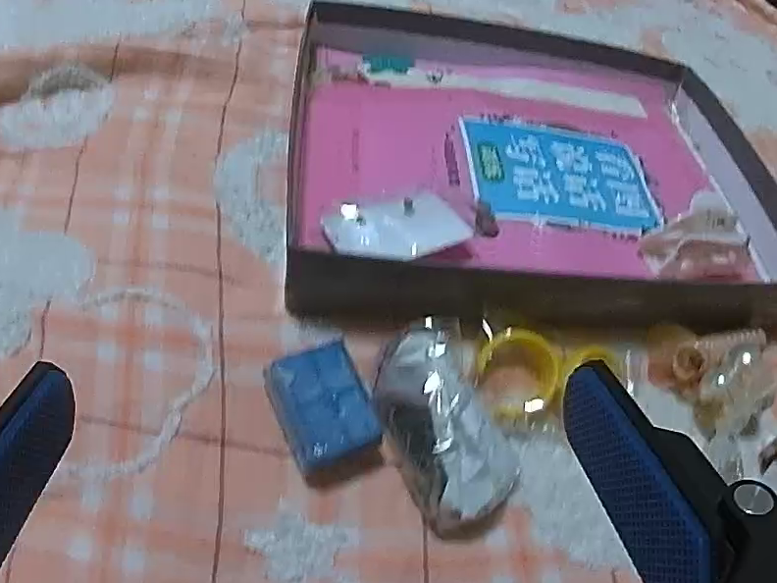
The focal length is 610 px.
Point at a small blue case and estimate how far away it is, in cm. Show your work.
Position in the image: (324, 410)
Edges: (281, 428), (369, 393)
Size in the image = √((369 − 281)² + (428 − 393)²) = 95 px
Actual size ≈ 3.4 cm
Depth = focal length × actual size ÷ size in the image = 610 × 3.4 ÷ 95 = 21.8 cm
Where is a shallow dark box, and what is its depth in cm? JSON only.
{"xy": [543, 304], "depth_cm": 24.8}
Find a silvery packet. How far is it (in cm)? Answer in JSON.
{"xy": [444, 435], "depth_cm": 20.0}
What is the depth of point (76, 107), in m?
0.343
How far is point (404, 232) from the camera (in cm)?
27.8
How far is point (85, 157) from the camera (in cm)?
31.8
